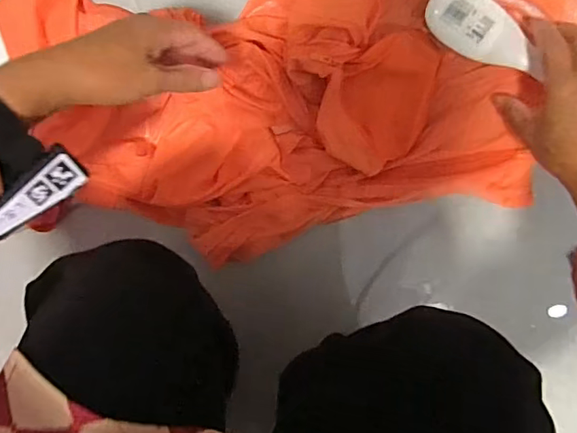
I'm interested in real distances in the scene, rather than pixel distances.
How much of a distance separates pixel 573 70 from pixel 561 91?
2.1 centimetres

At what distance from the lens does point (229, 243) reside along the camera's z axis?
1.778 feet

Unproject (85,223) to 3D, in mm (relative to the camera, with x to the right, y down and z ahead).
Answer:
(-249, 9, 611)

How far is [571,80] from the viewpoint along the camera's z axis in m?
0.41

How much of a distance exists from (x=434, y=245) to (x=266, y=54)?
261 millimetres

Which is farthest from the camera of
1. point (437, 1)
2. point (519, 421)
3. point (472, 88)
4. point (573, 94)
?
point (472, 88)

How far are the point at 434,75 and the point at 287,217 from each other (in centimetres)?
20.0

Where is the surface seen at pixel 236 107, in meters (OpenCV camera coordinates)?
(-0.052, -0.109, 0.506)

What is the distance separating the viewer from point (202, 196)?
0.52 m

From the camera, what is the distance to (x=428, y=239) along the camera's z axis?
1.803ft

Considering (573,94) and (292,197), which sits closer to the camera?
(573,94)

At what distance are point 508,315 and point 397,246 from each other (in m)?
0.12

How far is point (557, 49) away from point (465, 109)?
9.5cm

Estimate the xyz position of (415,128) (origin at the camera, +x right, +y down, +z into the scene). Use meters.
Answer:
(0.122, -0.086, 0.503)

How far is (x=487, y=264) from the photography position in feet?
1.76

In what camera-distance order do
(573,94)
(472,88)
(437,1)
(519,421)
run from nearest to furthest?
(519,421) → (573,94) → (437,1) → (472,88)

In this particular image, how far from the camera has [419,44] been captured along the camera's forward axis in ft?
1.60

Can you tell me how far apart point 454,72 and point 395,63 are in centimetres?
5.5

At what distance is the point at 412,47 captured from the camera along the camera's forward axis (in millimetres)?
488

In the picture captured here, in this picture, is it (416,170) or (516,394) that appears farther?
(416,170)

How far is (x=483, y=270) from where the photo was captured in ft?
1.77

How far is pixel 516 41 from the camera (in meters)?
0.46
